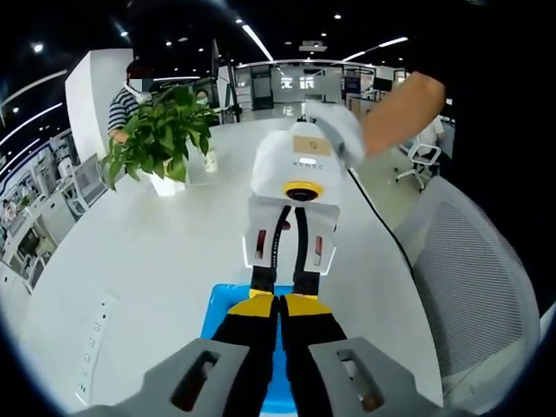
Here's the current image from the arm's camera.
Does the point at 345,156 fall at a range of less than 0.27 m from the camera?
yes
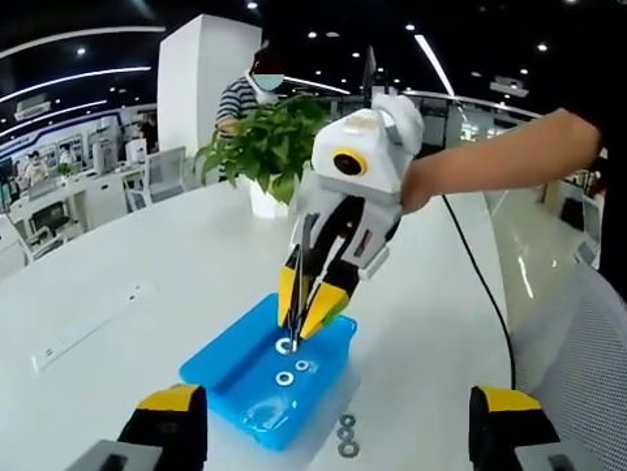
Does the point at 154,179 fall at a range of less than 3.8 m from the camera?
yes
